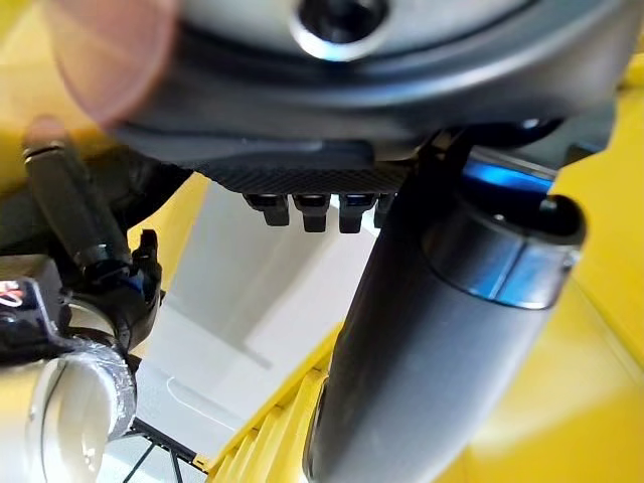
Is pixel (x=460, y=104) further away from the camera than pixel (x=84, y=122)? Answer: Nope.
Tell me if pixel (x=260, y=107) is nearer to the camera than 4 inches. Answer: Yep.
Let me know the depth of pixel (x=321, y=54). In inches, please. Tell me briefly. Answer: The depth is 1.9 inches.
